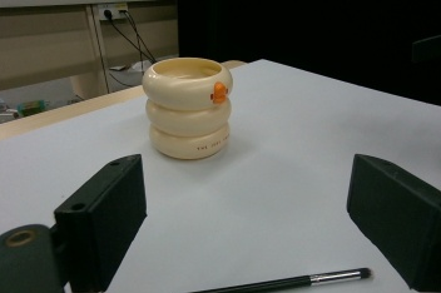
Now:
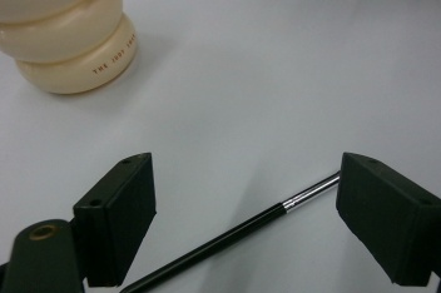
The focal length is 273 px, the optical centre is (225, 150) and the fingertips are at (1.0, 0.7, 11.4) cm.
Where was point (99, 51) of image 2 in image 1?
[204, 138]
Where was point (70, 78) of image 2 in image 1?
[180, 147]
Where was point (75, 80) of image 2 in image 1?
[181, 150]
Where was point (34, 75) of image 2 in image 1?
[156, 138]
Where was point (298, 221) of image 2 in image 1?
out of view
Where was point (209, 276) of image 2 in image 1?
out of view
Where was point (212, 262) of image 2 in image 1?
out of view
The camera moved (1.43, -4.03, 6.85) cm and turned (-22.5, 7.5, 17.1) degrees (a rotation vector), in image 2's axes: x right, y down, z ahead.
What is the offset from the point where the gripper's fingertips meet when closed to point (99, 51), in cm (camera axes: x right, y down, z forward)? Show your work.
Same point in image 1: (204, 138)
Lens distortion: small
Corrected for the turn = (204, 138) rotated by (22.5, -7.5, -17.1) degrees = (143, 36)
Parallax in x = 143 - 99 = 44 px
Pixels from centre = 143 - 225 = -82 px
Depth = (focal length × move right - pixels from centre × move ahead) / parallax = (273 × 1.43 - (-82) × 6.85) / 44 = (390.39 - (-561.7)) / 44 = 952.09 / 44 = 21.6 cm
Right of the camera = (x - centre x) × depth / focal length = (99 - 225) × 21.6 / 273 = -10.0 cm
Down from the camera = (y - centre y) × depth / focal length = (51 - 150) × 21.6 / 273 = -7.8 cm
Offset = (right, down, depth) - fingertips = (-10.0, -7.8, 21.6) - (1.0, 0.7, 11.4) = (-11.0, -8.5, 10.2) cm
Would closing now pinch that exact spot? no
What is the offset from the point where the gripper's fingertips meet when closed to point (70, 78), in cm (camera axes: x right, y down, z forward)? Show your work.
Same point in image 1: (180, 147)
Lens distortion: small
Corrected for the turn = (180, 147) rotated by (22.5, -7.5, -17.1) degrees = (121, 54)
Parallax in x = 121 - 70 = 51 px
Pixels from centre = 121 - 225 = -104 px
Depth = (focal length × move right - pixels from centre × move ahead) / parallax = (273 × 1.43 - (-104) × 6.85) / 51 = (390.39 - (-712.4)) / 51 = 1102.79 / 51 = 21.6 cm
Right of the camera ≈ -12.4 cm
Down from the camera ≈ -5.8 cm
Offset = (right, down, depth) - fingertips = (-12.4, -5.8, 21.6) - (1.0, 0.7, 11.4) = (-13.4, -6.5, 10.2) cm
Would closing now pinch that exact spot? no
